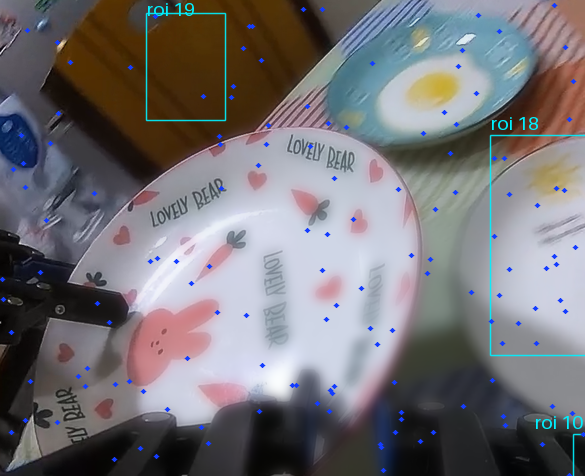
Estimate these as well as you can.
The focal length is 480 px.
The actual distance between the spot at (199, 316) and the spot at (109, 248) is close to 2.7 inches.
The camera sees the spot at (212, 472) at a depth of 2.7 inches.
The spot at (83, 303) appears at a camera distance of 8.0 inches.
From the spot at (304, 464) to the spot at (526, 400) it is 7.4 inches.
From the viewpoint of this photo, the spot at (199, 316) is 8.2 inches away.
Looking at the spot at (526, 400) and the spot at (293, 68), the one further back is the spot at (293, 68).
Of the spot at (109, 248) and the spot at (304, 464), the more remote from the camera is the spot at (109, 248).
